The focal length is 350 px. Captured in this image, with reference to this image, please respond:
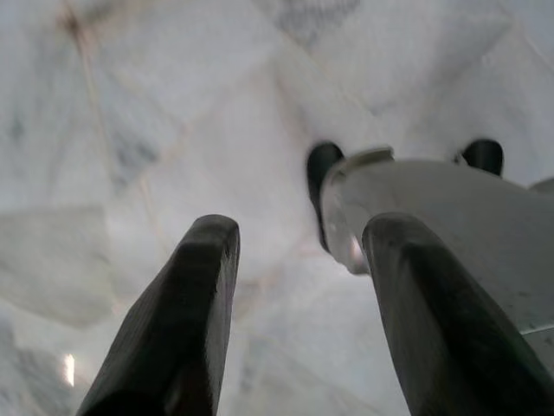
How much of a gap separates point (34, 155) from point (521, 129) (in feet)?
2.82

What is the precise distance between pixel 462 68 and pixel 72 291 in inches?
32.11

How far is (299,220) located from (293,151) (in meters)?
0.12

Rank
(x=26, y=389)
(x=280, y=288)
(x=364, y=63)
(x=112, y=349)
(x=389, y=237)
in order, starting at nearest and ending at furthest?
1. (x=112, y=349)
2. (x=389, y=237)
3. (x=364, y=63)
4. (x=280, y=288)
5. (x=26, y=389)

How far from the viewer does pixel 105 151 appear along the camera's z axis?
623 millimetres

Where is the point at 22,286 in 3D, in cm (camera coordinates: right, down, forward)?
(-51.0, 15.5, 68.9)

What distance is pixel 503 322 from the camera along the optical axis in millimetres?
60

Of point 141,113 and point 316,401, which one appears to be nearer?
point 141,113

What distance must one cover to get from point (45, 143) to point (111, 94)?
0.16 meters

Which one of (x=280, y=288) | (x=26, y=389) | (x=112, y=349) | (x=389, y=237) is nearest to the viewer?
(x=112, y=349)

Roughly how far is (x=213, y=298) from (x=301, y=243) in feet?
1.88

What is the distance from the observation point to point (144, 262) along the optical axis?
663 millimetres

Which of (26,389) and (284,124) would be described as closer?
(284,124)

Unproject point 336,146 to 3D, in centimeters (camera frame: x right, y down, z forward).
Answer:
(9.5, -10.5, 59.8)

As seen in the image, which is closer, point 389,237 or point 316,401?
point 389,237

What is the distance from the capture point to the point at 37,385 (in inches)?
29.39

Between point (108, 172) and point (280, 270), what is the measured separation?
1.176 feet

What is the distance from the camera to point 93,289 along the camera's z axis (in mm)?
683

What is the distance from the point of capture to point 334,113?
0.59 meters

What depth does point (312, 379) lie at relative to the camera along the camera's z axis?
69.3 centimetres

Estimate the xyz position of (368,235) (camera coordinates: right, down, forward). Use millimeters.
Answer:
(26, 8, 102)

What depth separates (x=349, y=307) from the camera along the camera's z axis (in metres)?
0.65

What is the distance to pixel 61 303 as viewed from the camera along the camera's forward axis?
0.69m
